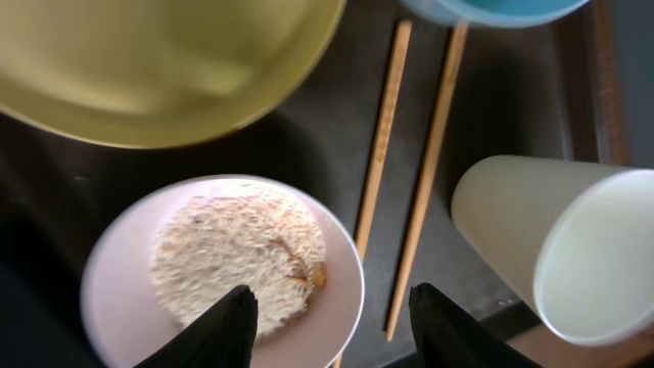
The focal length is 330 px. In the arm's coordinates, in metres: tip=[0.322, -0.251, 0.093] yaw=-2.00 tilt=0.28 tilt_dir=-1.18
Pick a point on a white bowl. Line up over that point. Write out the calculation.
White bowl: pixel (130, 326)
Where the gripper would land: (297, 209)
Error right in the image ≈ -0.082 m
Error up in the image ≈ -0.049 m
Image right, in the arm's axes = (cos(yaw), sin(yaw)) = (cos(-2.00), sin(-2.00)) = (-0.416, -0.909)
Image up, in the arm's axes = (-sin(yaw), cos(yaw)) = (0.909, -0.416)
Move = error right × image right + error up × image up = -0.082 × (-0.416, -0.909) + (-0.049) × (0.909, -0.416) = (-0.010, 0.095) m
New position = tip + move = (0.322, -0.251) + (-0.010, 0.095) = (0.312, -0.156) m
Length of the move = √((-0.010)² + 0.095²) = 0.096 m
Lined up before moving (within 0.02 m)? 0.096 ≥ 0.02, so no
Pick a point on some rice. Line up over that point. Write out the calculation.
Rice: pixel (241, 239)
Where the gripper would land: (297, 209)
Error right in the image ≈ -0.031 m
Error up in the image ≈ -0.020 m
Image right, in the arm's axes = (cos(yaw), sin(yaw)) = (cos(-2.00), sin(-2.00)) = (-0.416, -0.909)
Image up, in the arm's axes = (-sin(yaw), cos(yaw)) = (0.909, -0.416)
Move = error right × image right + error up × image up = -0.031 × (-0.416, -0.909) + (-0.020) × (0.909, -0.416) = (-0.005, 0.036) m
New position = tip + move = (0.322, -0.251) + (-0.005, 0.036) = (0.317, -0.215) m
Length of the move = √((-0.005)² + 0.036²) = 0.036 m
Lined up before moving (within 0.02 m)? 0.036 ≥ 0.02, so no
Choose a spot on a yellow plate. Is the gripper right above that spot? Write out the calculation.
Yellow plate: pixel (133, 73)
Where the gripper would land: (297, 209)
Error right in the image ≈ -0.076 m
Error up in the image ≈ 0.068 m
Image right, in the arm's axes = (cos(yaw), sin(yaw)) = (cos(-2.00), sin(-2.00)) = (-0.416, -0.909)
Image up, in the arm's axes = (-sin(yaw), cos(yaw)) = (0.909, -0.416)
Move = error right × image right + error up × image up = -0.076 × (-0.416, -0.909) + 0.068 × (0.909, -0.416) = (0.093, 0.041) m
New position = tip + move = (0.322, -0.251) + (0.093, 0.041) = (0.415, -0.210) m
Length of the move = √(0.093² + 0.041²) = 0.102 m
Lined up (within 0.02 m)? 0.102 ≥ 0.02, so no
